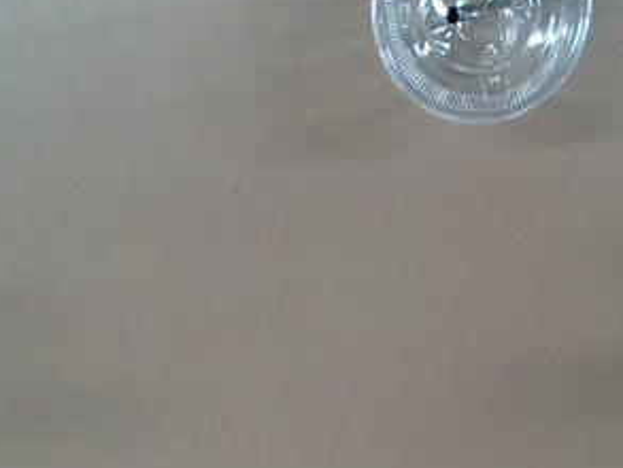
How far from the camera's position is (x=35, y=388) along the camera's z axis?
0.605 meters

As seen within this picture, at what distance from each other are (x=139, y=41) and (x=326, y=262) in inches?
7.28

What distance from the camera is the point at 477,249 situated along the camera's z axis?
0.542 m

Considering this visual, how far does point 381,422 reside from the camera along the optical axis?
0.578 m

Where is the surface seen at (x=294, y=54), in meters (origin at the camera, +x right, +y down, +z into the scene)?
(-0.010, -0.112, 0.528)

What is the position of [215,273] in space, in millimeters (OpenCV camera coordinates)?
(-65, 28, 568)

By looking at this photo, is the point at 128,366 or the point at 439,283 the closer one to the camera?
the point at 439,283

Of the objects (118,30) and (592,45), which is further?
(118,30)

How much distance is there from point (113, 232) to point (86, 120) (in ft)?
0.250

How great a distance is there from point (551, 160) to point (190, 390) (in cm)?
29.6

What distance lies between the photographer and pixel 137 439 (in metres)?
0.604

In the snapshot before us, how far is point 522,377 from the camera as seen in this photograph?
0.557 meters

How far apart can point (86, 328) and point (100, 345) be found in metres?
0.016

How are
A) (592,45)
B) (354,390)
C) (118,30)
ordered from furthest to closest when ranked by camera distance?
(354,390), (118,30), (592,45)

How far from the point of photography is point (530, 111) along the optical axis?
518 mm

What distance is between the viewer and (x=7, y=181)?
0.571 metres

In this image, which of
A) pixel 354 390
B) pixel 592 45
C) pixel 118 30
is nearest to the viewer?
pixel 592 45

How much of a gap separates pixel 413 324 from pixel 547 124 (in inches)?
6.24

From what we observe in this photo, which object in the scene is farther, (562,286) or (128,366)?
(128,366)

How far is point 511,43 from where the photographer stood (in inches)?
14.73

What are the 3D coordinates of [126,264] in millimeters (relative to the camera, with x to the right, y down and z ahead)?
(-126, 22, 574)

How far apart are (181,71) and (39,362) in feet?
0.769

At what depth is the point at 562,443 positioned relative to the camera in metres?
0.565
